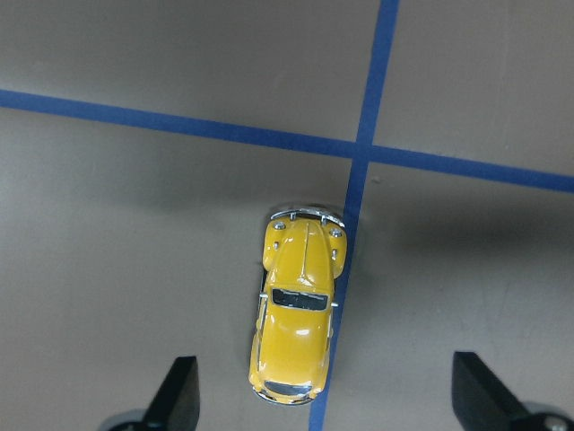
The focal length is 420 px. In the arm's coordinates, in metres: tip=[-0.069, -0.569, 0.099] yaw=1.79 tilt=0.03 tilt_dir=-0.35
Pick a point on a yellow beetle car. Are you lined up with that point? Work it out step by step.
Yellow beetle car: pixel (306, 238)
Spot straight below the gripper: (315, 307)
Gap right in the image ~ -0.004 m
Gap up in the image ~ 0.036 m
Image right, in the arm's axes = (cos(yaw), sin(yaw)) = (cos(1.79), sin(1.79)) = (-0.217, 0.976)
Image up, in the arm's axes = (-sin(yaw), cos(yaw)) = (-0.976, -0.217)
Move = gap right * image right + gap up * image up = -0.004 * (-0.217, 0.976) + 0.036 * (-0.976, -0.217) = (-0.034, -0.012) m
Goal = tip + move = (-0.069, -0.569) + (-0.034, -0.012) = (-0.103, -0.581) m
Distance to move = sqrt((-0.034)**2 + (-0.012)**2) = 0.036 m
Lined up (within 0.02 m)? 0.036 >= 0.02, so no
